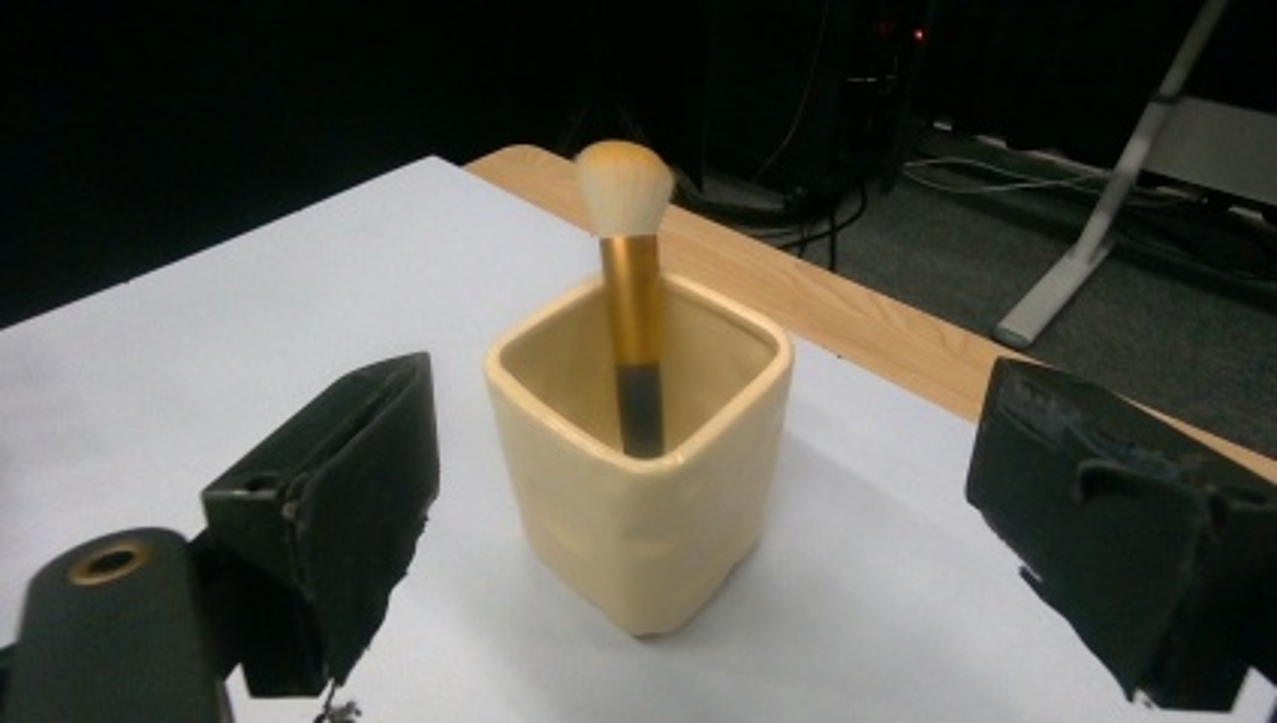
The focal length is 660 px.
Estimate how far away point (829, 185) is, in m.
1.59
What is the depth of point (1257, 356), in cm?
126.7
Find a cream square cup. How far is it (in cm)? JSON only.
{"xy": [640, 525], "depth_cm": 19.3}
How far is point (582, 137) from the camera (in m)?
1.53
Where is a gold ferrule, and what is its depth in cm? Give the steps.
Pixel: (630, 263)
Opposite edges: (628, 240), (639, 363)
Apparent size = sqrt((639 - 628)**2 + (363 - 240)**2) = 123 px
Actual size ~ 4.3 cm
Depth = focal length * actual size / apparent size = 660 * 4.3 / 123 = 23.1 cm
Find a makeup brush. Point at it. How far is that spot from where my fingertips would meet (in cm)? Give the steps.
Where the fingertips would meet: pixel (689, 399), depth ~ 11.2 cm
Makeup brush: pixel (621, 173), depth ~ 21.9 cm
Forward = object depth - fingertip depth = 21.9 - 11.2 = 10.7 cm
Right of the fingertips ~ -1.4 cm
Down from the fingertips ~ -6.9 cm
Distance = sqrt(forward**2 + right**2 + down**2) = sqrt(10.7**2 + (-1.4)**2 + (-6.9)**2) = 12.8 cm
